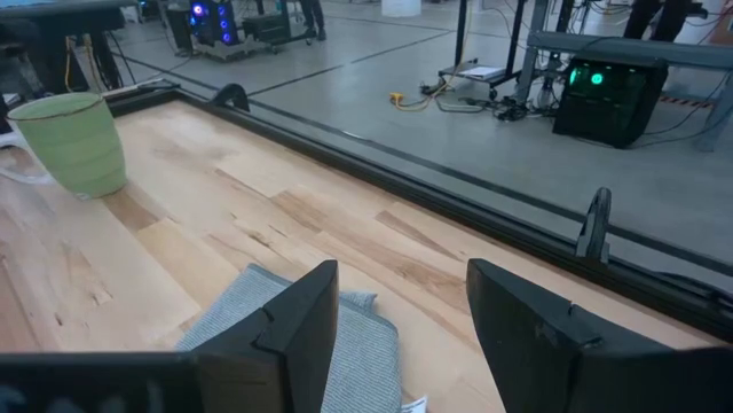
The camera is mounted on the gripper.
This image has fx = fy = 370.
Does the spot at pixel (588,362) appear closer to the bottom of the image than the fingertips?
Yes.
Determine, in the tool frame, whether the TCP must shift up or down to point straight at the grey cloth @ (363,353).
Shift down.
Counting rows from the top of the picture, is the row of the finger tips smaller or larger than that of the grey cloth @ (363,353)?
The row number is smaller for the finger tips.
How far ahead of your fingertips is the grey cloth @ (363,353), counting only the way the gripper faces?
Around 9.9 cm forward.
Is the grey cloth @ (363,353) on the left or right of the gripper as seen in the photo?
Should be left.
